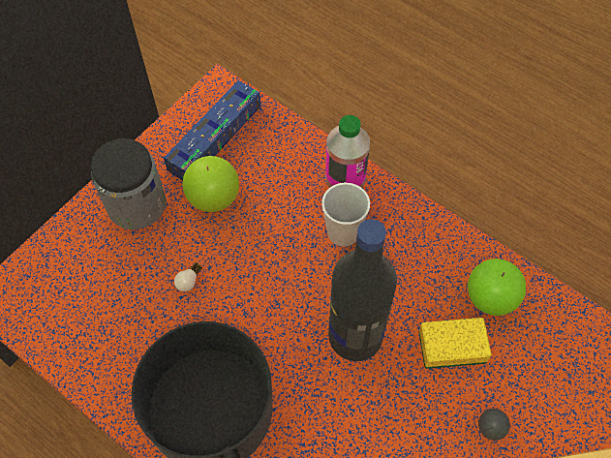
Input: please estimate depth for the cup at (345, 209)
A. 666 mm
B. 1894 mm
C. 1123 mm
Output: C.
Input: How much farther off is the point at (132, 187) than the bottle at (361, 295)?
A. 88 mm
B. 359 mm
C. 178 mm
Output: C.
Input: How far back from the lens is the sponge at (454, 343)?
A. 2893 mm
B. 1717 mm
C. 605 mm
D. 1020 mm
Output: D.
Input: How far from the camera would you say the ball at (494, 424) is?
A. 961 mm
B. 6256 mm
C. 3350 mm
D. 1794 mm
Output: A.
Input: Give the depth of the point at (337, 276) relative to the camera.
A. 233 mm
B. 883 mm
C. 1718 mm
D. 454 mm
Output: B.
Input: camera to the point at (8, 234) distance pls
A. 1465 mm
B. 701 mm
C. 1013 mm
Output: A.
